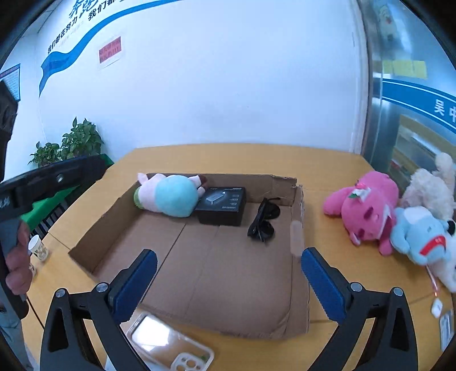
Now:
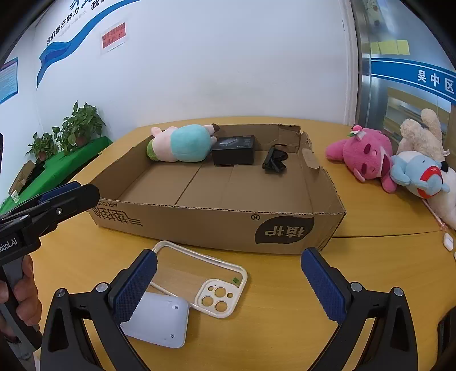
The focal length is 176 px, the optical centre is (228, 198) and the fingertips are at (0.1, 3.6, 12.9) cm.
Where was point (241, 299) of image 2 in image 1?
out of view
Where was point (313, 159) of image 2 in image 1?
[300, 239]
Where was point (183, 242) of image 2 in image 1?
[162, 318]
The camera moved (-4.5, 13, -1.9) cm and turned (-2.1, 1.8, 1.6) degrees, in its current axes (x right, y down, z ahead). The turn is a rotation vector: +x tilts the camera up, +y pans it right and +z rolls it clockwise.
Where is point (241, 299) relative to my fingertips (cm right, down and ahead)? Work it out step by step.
Match in image 1: out of view, so can't triangulate
Depth by eye ~ 18.9 cm
Right of the camera ~ 1.6 cm
Down from the camera ~ 12.3 cm
From the fingertips = (right, down, depth) - fingertips = (1.6, 12.3, 18.9) - (0.1, 3.6, 12.9) = (1.5, 8.7, 6.0) cm
Is that point where the fingertips would close? no
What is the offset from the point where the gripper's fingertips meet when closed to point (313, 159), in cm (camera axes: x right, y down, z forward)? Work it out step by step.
Match in image 1: (300, 239)
Lens distortion: too large to triangulate
Depth by eye ~ 29.4 cm
Right of the camera ~ 16.0 cm
Down from the camera ~ -7.2 cm
From the fingertips = (right, down, depth) - fingertips = (16.0, -7.2, 29.4) - (0.1, 3.6, 12.9) = (15.9, -10.8, 16.5) cm
Is that point where the fingertips would close? no
